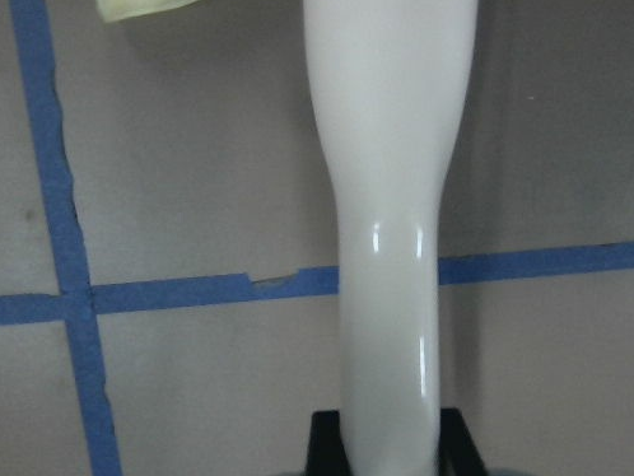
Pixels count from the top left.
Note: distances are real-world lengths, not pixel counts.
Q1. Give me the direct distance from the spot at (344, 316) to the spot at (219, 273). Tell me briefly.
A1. Just about 64 millimeters.

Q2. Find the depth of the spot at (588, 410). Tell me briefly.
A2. Its depth is about 218 millimeters.

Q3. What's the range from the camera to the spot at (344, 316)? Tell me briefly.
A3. Looks like 142 millimeters.

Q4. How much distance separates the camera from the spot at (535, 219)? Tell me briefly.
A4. About 196 millimeters.

